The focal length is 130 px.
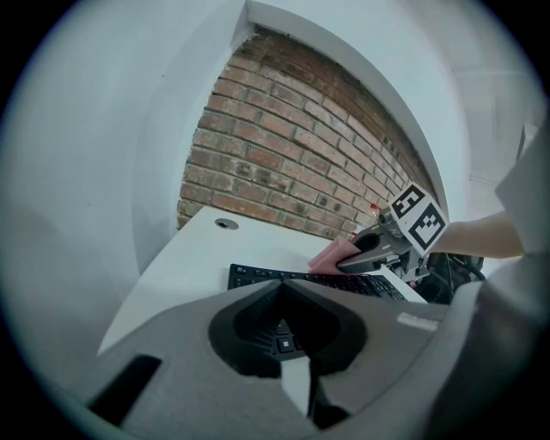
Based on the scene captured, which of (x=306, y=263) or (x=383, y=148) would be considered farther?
(x=383, y=148)

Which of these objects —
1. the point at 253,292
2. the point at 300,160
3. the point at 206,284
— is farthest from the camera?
the point at 300,160

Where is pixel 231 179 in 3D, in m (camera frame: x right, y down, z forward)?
(-0.150, -0.127, 0.397)

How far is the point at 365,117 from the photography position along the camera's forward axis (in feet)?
1.349

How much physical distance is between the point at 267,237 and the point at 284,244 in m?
0.051

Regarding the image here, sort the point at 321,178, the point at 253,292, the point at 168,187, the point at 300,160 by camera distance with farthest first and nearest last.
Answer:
the point at 321,178
the point at 300,160
the point at 168,187
the point at 253,292

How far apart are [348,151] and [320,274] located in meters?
0.483

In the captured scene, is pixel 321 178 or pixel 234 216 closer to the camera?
pixel 234 216

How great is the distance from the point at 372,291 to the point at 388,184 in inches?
24.18

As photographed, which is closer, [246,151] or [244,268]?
[244,268]

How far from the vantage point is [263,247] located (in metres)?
0.309

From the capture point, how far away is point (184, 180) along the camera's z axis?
36.1cm

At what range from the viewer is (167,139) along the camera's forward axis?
229 millimetres

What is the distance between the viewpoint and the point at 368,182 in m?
0.525

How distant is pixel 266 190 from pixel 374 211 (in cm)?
43.4

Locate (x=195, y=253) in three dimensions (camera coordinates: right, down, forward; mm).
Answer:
(-145, 61, 201)

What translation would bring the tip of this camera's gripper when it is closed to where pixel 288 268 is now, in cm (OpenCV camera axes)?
(1.4, 5.5, 15.7)

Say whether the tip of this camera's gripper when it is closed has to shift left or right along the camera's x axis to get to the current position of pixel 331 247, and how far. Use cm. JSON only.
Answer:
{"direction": "right", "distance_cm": 9.0}

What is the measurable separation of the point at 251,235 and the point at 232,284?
0.659 ft

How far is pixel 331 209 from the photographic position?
0.524 m

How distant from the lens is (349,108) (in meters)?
0.387

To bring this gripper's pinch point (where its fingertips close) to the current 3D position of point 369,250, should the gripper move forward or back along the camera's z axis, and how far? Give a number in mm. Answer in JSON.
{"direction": "forward", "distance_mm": 80}

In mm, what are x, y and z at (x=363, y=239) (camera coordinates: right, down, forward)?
(169, 42, 226)

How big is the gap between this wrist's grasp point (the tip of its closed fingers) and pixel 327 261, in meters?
0.143

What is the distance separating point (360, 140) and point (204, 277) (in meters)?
0.678

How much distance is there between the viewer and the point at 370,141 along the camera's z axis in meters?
0.456

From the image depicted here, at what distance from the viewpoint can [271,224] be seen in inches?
18.77
